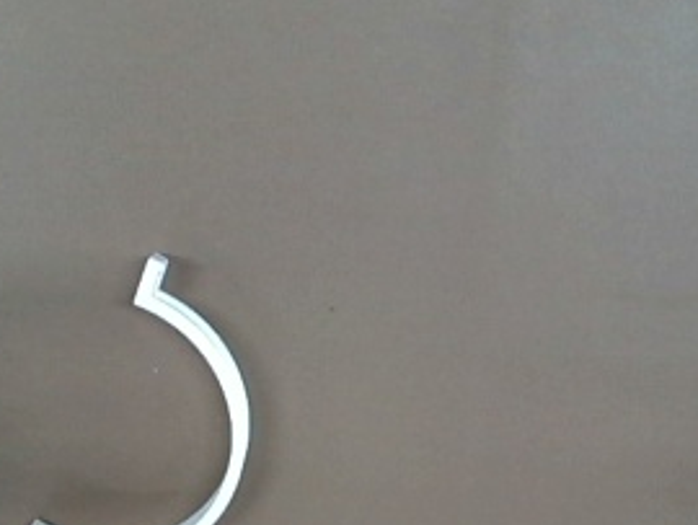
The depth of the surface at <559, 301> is 21 inches.
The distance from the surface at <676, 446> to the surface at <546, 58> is 9 inches.
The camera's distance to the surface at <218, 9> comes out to 20 inches.
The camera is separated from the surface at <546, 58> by 20 inches.
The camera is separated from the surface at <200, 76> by 20 inches.
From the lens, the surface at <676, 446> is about 21 inches away.
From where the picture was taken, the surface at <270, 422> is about 21 inches away.
